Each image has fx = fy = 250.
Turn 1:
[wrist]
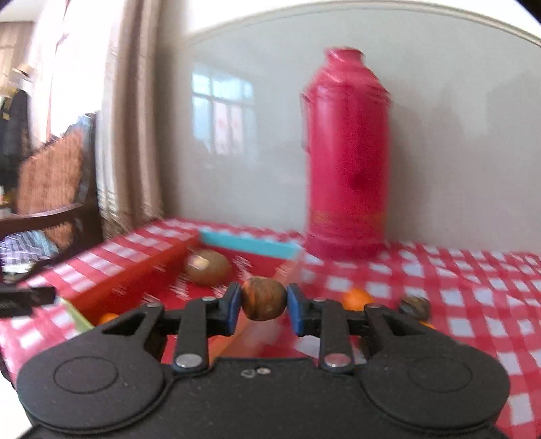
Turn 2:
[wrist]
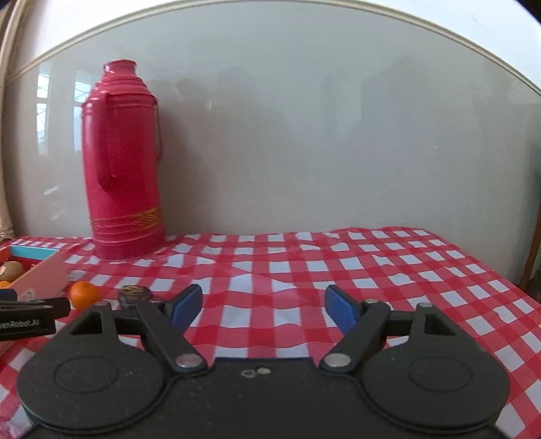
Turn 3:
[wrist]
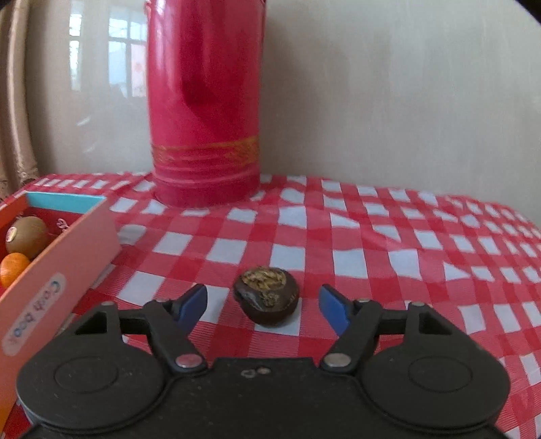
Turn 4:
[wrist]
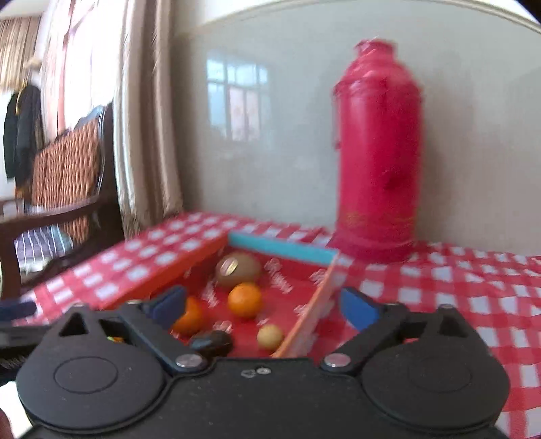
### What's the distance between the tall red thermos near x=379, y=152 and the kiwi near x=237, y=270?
about 10.0 in

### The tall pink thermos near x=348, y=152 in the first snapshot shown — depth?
about 13.6 in

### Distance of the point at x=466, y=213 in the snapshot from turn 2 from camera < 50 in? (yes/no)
yes

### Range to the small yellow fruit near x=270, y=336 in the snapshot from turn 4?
about 8.9 in

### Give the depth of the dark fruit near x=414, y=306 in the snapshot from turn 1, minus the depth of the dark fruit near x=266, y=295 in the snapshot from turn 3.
2.9 in

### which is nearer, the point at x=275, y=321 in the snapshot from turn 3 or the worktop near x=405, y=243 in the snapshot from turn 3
the point at x=275, y=321 in the snapshot from turn 3

